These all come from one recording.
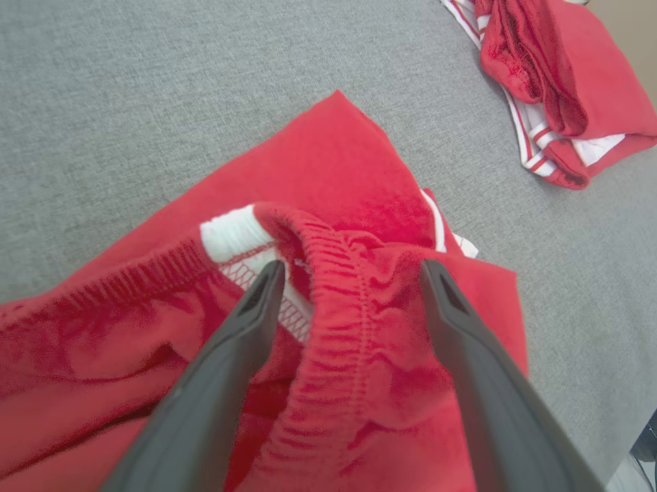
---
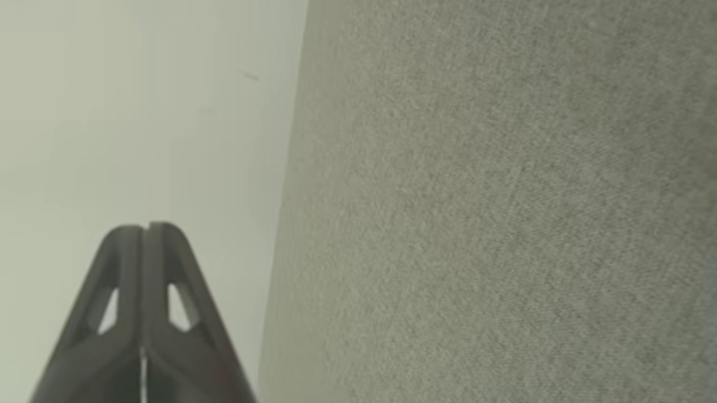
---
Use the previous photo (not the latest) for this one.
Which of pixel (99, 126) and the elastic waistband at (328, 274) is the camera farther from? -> Pixel (99, 126)
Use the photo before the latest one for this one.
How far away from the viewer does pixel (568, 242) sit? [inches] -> ~8.5 in
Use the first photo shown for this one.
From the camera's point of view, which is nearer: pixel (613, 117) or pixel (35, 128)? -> Pixel (35, 128)
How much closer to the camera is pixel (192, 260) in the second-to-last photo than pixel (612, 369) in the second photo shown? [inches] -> 3.2 in
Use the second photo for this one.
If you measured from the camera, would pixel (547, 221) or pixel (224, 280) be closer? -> Pixel (547, 221)
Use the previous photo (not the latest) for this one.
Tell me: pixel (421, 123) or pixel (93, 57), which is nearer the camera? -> Pixel (93, 57)
